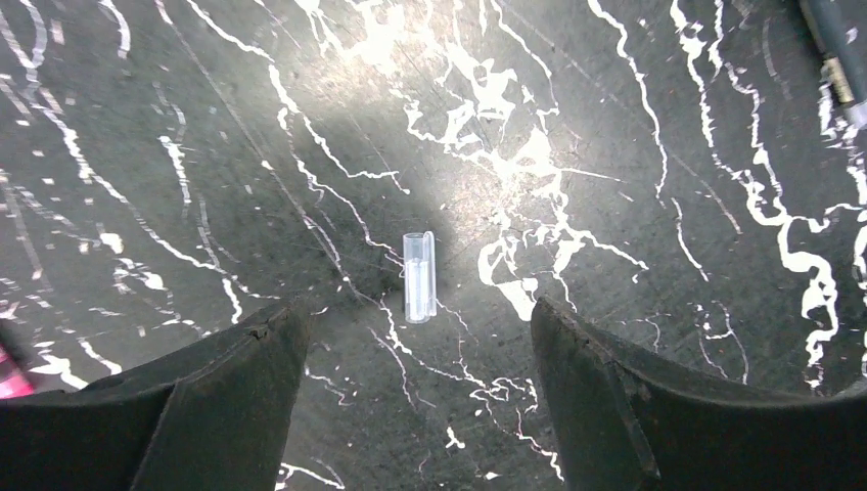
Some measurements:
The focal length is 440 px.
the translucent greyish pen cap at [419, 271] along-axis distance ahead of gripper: 41 mm
